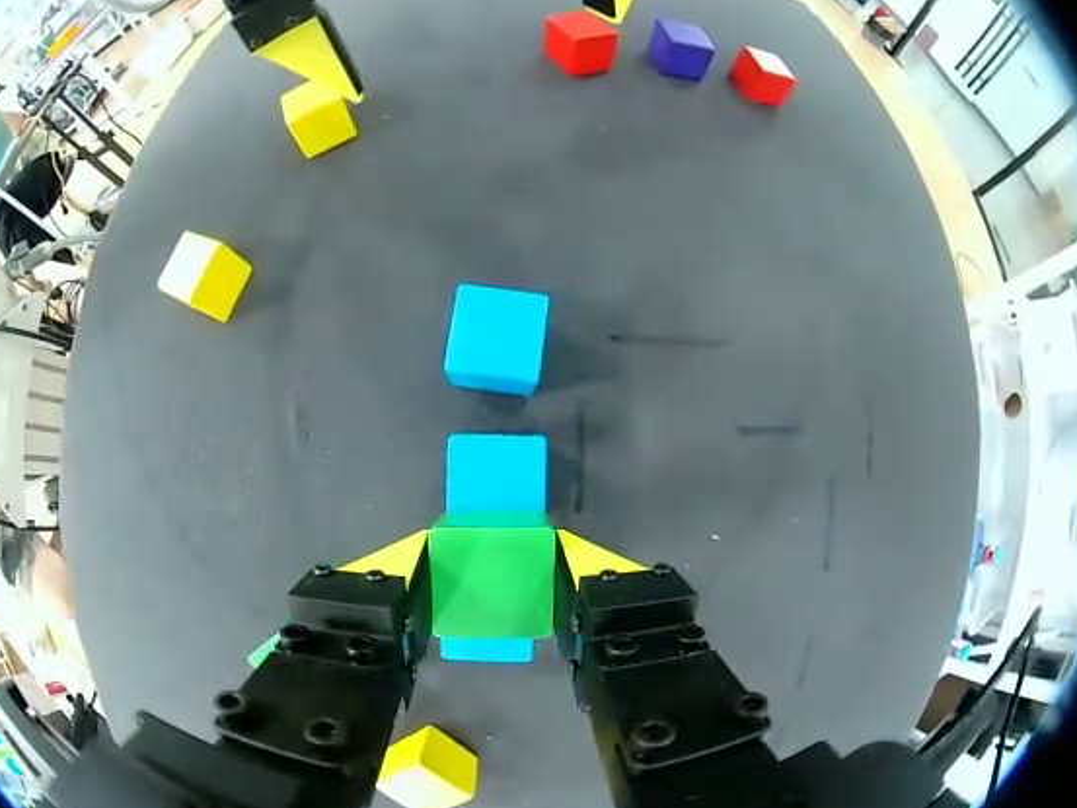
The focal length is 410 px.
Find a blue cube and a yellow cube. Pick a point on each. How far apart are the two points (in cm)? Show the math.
Blue cube: at (497, 337), depth ≈ 12.9 cm
Yellow cube: at (207, 275), depth ≈ 13.8 cm
Gap across the image ≈ 13.0 cm
Depth gap = 13.8 − 12.9 = 0.9 cm
Distance = √(gap across the image² + depth gap²) = √(13.0² + 0.9²) = 13.0 cm
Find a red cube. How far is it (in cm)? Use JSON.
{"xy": [583, 41], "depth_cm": 16.0}
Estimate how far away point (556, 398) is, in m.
0.156
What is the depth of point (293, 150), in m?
0.178
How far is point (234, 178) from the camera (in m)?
0.177
